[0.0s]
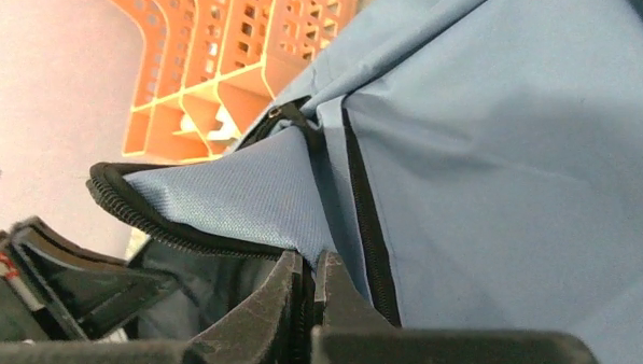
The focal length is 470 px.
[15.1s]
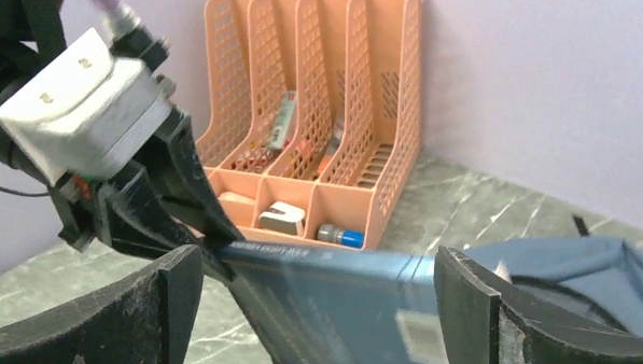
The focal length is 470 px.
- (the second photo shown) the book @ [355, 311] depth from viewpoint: 9.6 in
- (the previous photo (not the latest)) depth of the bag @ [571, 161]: 8.0 in
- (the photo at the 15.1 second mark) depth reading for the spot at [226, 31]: 31.7 in
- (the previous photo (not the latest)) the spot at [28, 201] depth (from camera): 28.1 in
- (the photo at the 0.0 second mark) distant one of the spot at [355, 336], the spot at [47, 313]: the spot at [47, 313]
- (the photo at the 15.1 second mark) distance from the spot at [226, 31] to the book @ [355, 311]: 26.4 in
